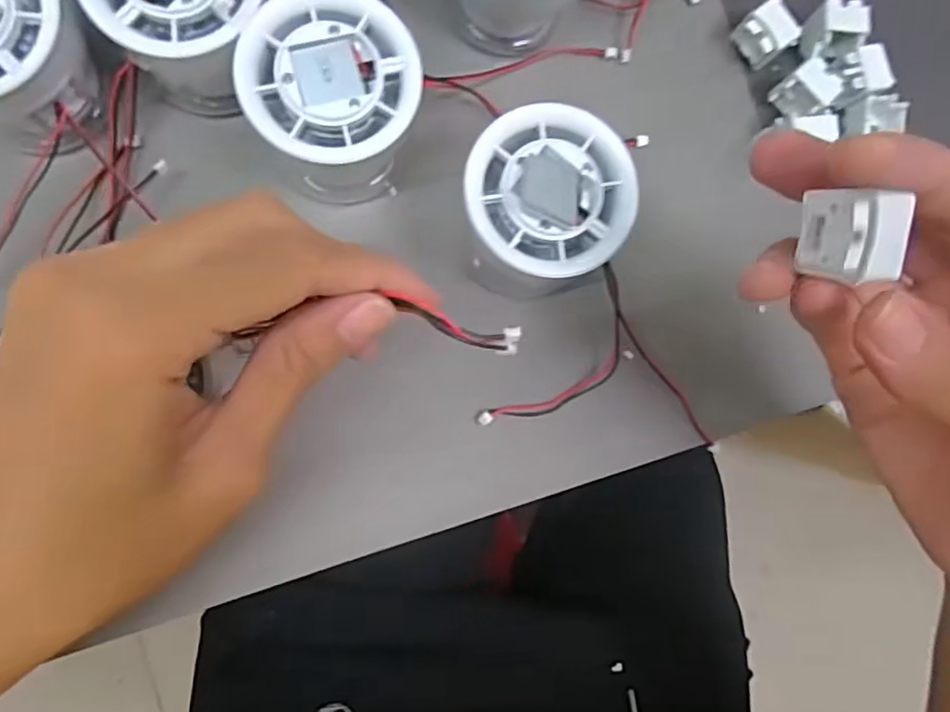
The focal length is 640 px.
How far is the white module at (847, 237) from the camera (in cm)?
14.6
